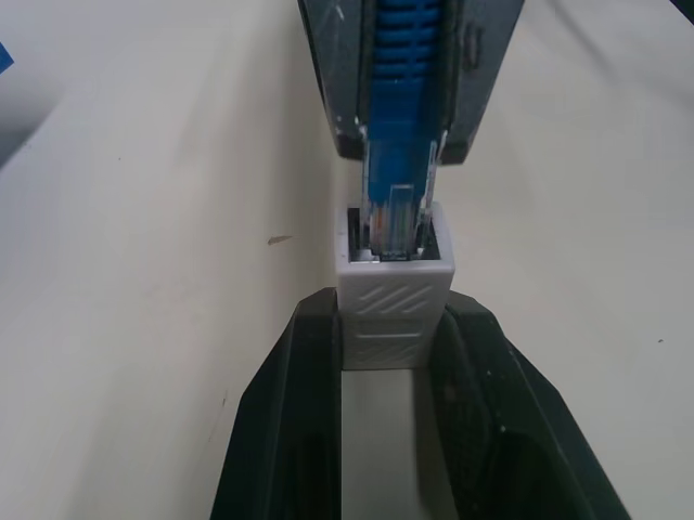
Find the white coupler. Give the pixel, then the depth in millimetres. If something is missing from the image, reply "skip". -> (393, 296), 75 millimeters
Find the real distance, not the image one, between point (369, 411) and point (172, 412). Answer in millimetres. -> approx. 43 millimeters
Depth of point (158, 400) from the viewer? Answer in millimetres. -> approx. 95 millimeters
